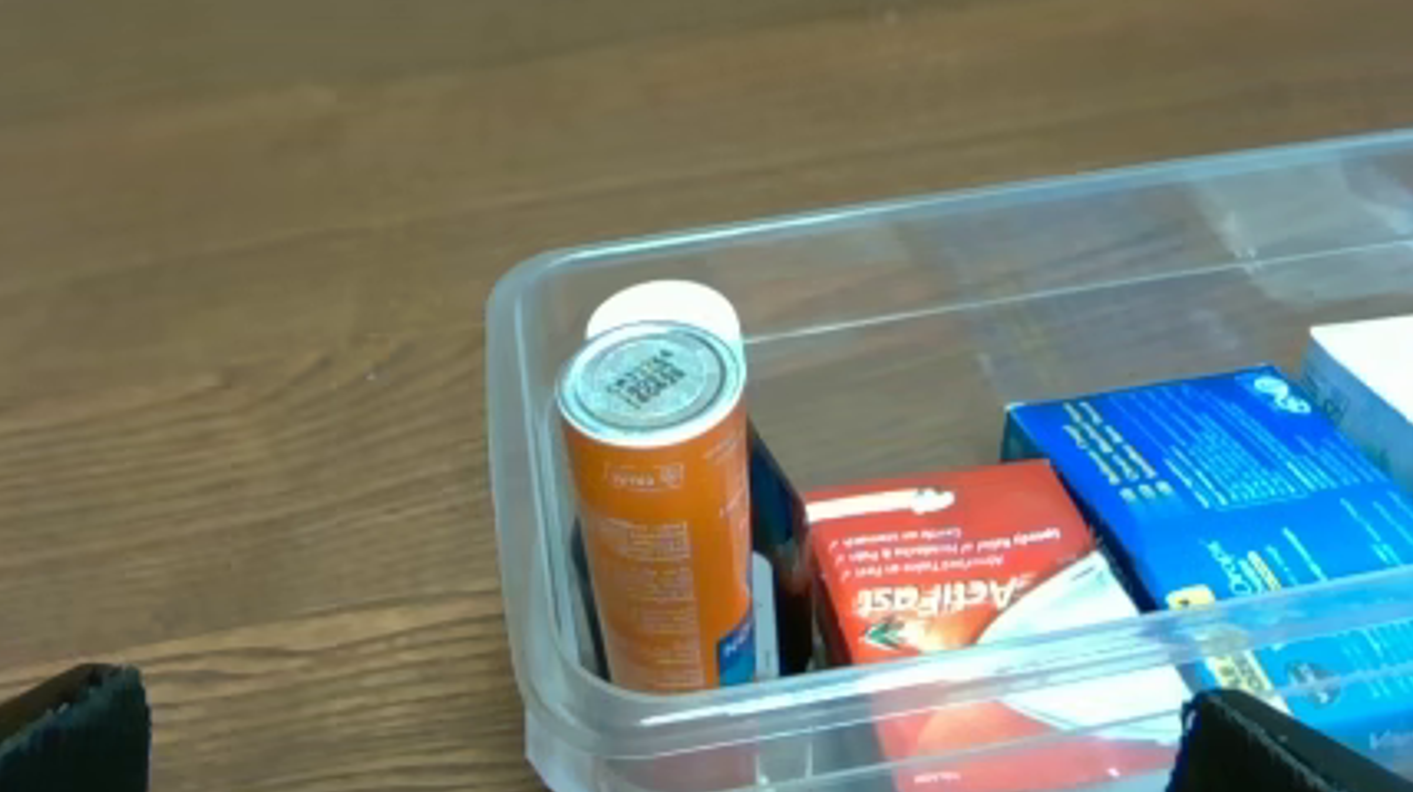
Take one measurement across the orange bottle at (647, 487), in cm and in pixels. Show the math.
True size ≈ 2.5 cm
Edge pixels: (576, 491), (747, 483)
Size in the image = sqrt((747 - 576)^2 + (491 - 483)^2) = 171 px
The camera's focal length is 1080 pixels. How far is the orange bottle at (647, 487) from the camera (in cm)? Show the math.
Depth = focal length * true size / size in the image = 1080 * 2.5 / 171 = 15.8 cm
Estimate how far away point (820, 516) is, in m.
0.274
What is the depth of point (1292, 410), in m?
0.290
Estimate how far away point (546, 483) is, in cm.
19.2
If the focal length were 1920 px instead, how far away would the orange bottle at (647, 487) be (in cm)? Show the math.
Depth = focal length * true size / size in the image = 1920 * 2.5 / 171 = 28.1 cm
